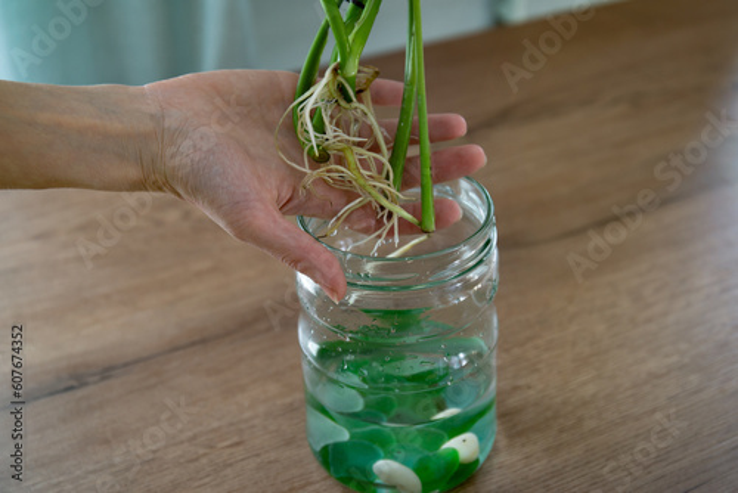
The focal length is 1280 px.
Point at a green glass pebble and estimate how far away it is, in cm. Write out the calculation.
Pixel: (353, 459)
Edge pixels: (328, 459), (381, 458)
Apparent size = √((381 − 328)² + (459 − 458)²) = 53 px
Real size ≈ 2.7 cm
Distance = focal length × real size ÷ apparent size = 1280 × 2.7 ÷ 53 = 65.2 cm
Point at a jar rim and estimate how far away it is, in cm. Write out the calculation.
Pixel: (421, 256)
Edge pixels: (321, 244), (493, 219)
Apparent size = √((493 − 321)² + (244 − 219)²) = 174 px
Real size ≈ 8.7 cm
Distance = focal length × real size ÷ apparent size = 1280 × 8.7 ÷ 174 = 64.0 cm
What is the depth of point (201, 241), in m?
0.843
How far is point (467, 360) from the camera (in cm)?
65.0
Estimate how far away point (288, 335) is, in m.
0.764
